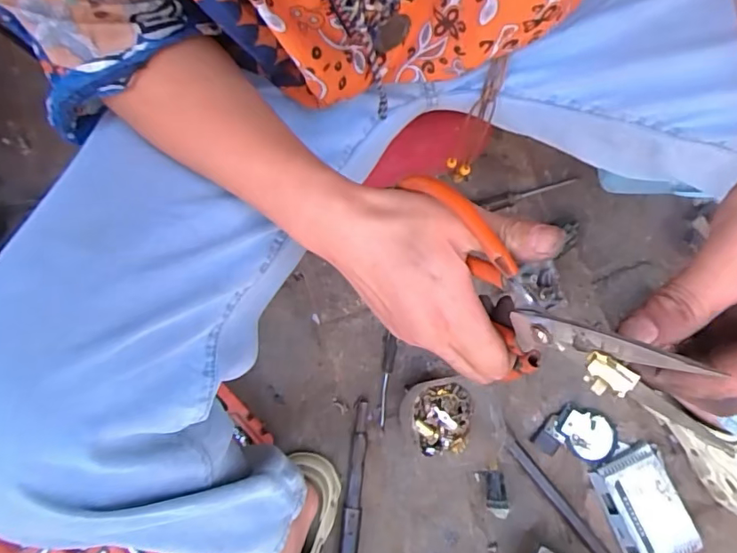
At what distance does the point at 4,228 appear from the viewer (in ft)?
2.385

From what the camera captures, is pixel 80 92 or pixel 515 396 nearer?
pixel 80 92

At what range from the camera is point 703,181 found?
425mm

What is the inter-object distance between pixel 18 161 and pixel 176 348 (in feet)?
2.092

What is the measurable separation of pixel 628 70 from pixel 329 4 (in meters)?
0.212

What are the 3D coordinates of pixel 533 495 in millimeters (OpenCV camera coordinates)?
(214, 283, 670)

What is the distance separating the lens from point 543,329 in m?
0.248

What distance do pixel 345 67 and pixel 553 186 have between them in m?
0.498

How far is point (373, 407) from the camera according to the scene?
69.6 cm

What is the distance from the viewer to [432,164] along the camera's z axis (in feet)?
2.154

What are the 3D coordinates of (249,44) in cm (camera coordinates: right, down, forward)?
(-7.3, -14.2, 31.7)

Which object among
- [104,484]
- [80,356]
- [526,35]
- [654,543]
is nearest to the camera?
[80,356]

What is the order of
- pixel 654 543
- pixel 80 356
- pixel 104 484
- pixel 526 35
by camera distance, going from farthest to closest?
1. pixel 654 543
2. pixel 526 35
3. pixel 104 484
4. pixel 80 356

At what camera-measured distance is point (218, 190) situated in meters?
0.339

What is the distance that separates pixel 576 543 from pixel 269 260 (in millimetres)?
563

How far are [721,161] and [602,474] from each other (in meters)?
0.444

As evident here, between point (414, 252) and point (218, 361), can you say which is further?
point (218, 361)

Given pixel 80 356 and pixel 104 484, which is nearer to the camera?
pixel 80 356

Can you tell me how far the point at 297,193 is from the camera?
0.297 meters

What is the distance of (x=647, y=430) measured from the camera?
688mm

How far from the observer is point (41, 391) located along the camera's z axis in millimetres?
259

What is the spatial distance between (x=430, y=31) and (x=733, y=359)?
270 millimetres

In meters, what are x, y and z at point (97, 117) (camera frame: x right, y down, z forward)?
(-0.188, -0.110, 0.359)
